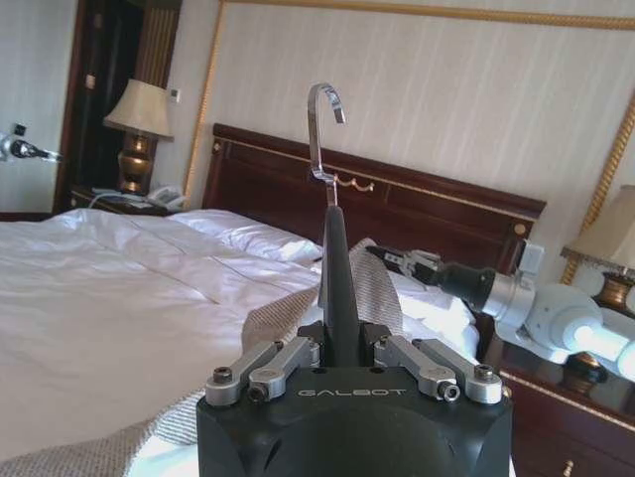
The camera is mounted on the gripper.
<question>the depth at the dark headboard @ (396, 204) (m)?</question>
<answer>2.03</answer>
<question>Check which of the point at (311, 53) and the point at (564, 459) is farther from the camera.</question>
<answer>point at (311, 53)</answer>
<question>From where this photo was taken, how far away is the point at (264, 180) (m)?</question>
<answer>2.38</answer>
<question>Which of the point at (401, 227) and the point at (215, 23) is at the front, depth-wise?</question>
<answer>point at (401, 227)</answer>
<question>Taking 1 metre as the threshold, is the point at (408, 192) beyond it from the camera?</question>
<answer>Yes</answer>
